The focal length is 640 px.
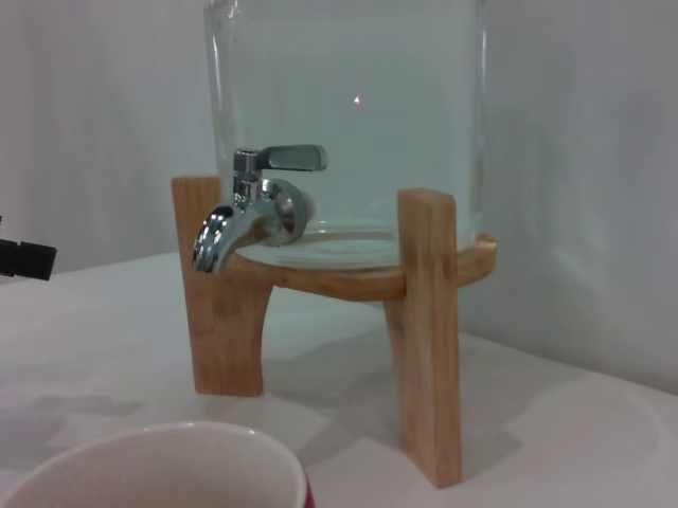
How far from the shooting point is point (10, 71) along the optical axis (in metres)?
1.043

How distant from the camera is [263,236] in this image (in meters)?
0.299

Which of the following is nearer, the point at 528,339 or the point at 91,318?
the point at 528,339

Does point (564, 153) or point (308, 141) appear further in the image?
point (564, 153)

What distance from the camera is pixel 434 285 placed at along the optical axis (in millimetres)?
291

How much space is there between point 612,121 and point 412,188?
0.165m

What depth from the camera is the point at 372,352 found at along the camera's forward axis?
49.6cm

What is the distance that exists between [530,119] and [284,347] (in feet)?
0.824

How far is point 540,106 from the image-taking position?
432 millimetres

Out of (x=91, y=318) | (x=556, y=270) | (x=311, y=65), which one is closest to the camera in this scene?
(x=311, y=65)

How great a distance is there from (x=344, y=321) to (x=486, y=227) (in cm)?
15.6

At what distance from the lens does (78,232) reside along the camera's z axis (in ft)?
3.212

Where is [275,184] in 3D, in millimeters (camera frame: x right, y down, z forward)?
(-33, -34, 300)

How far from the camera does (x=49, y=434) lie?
1.279 ft

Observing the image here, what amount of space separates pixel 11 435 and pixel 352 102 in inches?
11.25

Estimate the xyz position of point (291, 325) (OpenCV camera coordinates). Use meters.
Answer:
(-0.048, 0.060, 0.560)

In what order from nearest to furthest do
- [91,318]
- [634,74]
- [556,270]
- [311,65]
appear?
1. [311,65]
2. [634,74]
3. [556,270]
4. [91,318]

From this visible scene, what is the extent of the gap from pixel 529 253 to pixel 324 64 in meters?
0.232

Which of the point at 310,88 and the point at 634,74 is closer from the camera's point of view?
the point at 310,88

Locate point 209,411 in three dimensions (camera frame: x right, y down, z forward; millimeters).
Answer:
(-88, 99, 412)

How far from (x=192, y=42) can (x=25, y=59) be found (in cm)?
44.5

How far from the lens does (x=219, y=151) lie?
13.43 inches

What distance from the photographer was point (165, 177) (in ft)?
2.585
